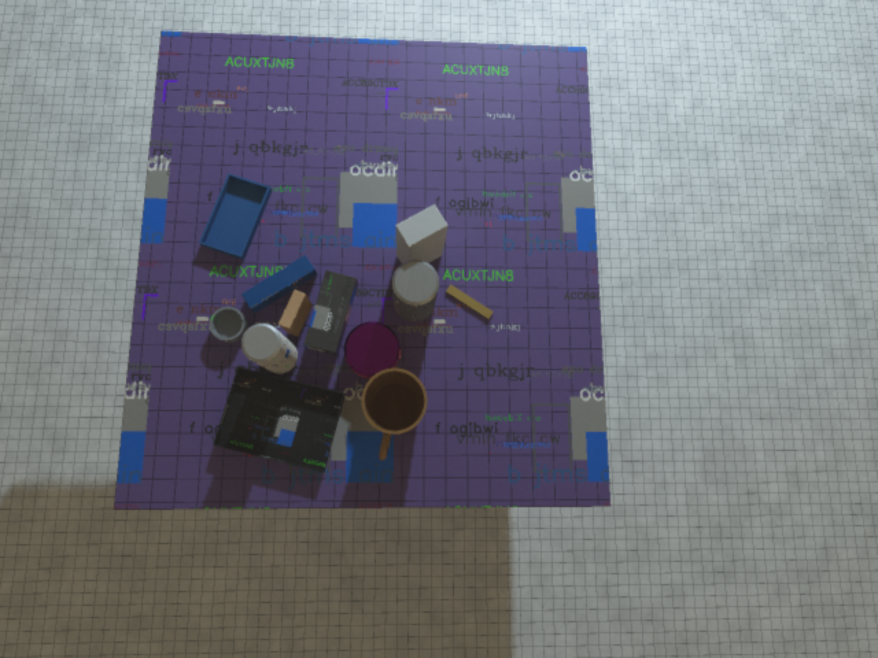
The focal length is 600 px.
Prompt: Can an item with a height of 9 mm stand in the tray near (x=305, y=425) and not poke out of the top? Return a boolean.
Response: true

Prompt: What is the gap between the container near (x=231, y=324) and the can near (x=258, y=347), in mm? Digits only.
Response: 39

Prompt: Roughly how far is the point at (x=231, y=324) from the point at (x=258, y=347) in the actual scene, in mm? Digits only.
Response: 162

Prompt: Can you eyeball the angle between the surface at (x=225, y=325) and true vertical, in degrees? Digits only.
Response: 89

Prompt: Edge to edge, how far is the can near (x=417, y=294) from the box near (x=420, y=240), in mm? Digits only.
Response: 14

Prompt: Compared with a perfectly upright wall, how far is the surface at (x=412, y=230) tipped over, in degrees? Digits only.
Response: 90

